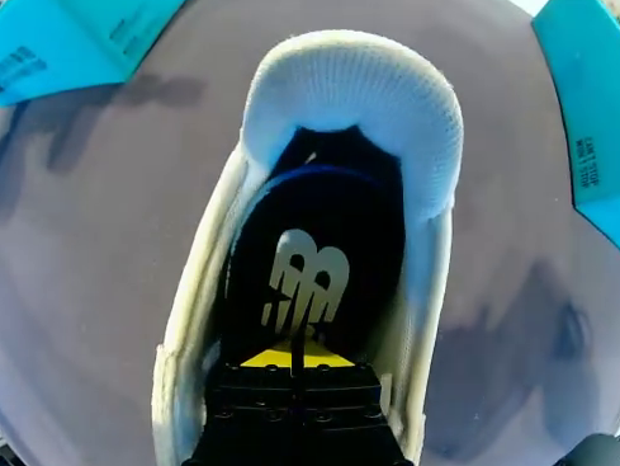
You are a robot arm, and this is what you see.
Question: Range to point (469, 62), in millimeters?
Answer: Looks like 168 millimeters.

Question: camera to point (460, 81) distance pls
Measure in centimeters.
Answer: The camera is 16.5 centimeters from point (460, 81).

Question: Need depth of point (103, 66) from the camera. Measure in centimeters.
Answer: Around 13.3 centimeters.

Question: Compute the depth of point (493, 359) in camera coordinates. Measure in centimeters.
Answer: Close to 14.6 centimeters.

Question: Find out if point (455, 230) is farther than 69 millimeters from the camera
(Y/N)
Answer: Y

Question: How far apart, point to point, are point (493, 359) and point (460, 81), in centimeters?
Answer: Somewhere around 21.5 centimeters.

